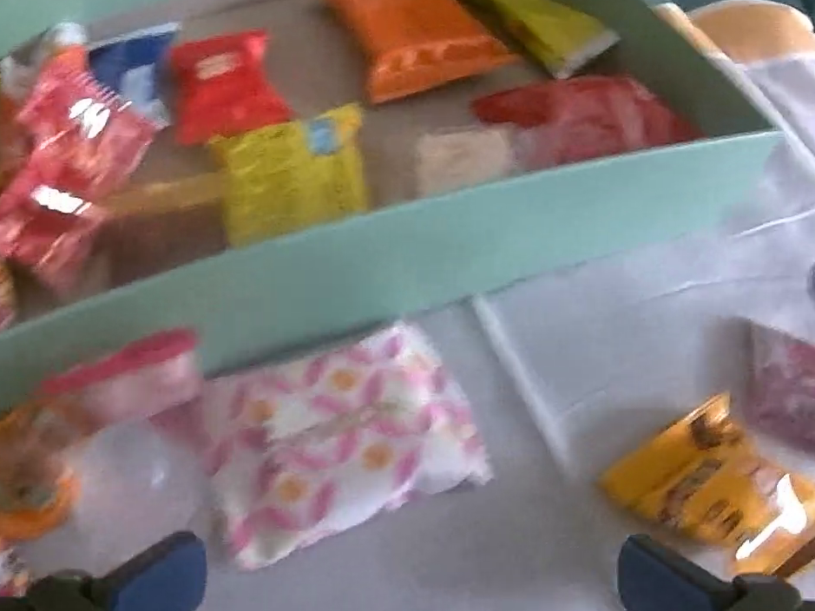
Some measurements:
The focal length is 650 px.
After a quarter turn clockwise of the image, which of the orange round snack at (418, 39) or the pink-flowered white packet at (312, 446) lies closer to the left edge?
the pink-flowered white packet
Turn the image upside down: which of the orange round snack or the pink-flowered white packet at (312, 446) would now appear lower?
the orange round snack
